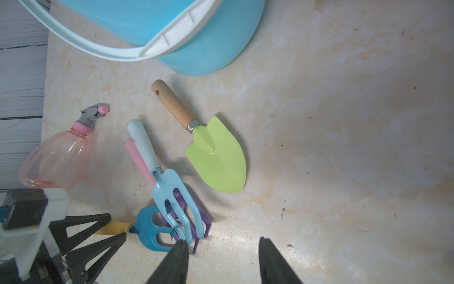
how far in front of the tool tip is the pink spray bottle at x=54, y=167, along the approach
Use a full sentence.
Moving straight along its axis, the tool tip reaches the level of the pink spray bottle at x=54, y=167 after 198 mm.
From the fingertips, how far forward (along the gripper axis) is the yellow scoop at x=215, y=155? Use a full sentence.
Moving straight along its axis, the tool tip reaches the level of the yellow scoop at x=215, y=155 after 127 mm.
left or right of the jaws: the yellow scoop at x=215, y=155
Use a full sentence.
Relative to my fingers, the yellow scoop at x=215, y=155 is on my left.
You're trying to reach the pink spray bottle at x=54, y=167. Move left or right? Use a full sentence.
Horizontally, the pink spray bottle at x=54, y=167 is offset from the gripper to the left.
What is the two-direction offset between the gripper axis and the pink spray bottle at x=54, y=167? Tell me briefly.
It's 332 mm to the left and 75 mm down.
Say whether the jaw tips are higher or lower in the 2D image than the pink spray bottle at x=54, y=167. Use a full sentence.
The jaw tips are lower in the 2D image.
